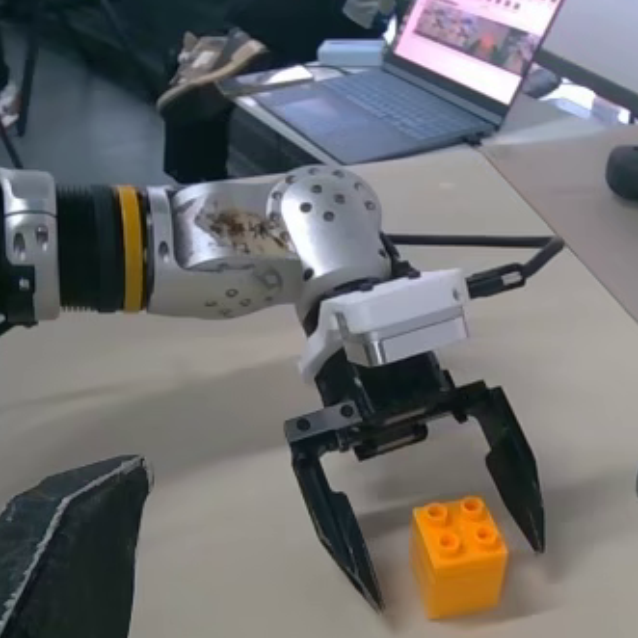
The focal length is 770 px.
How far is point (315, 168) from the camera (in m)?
0.359
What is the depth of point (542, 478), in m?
0.373
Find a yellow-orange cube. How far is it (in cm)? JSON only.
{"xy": [459, 554], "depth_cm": 29.7}
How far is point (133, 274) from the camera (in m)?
0.339
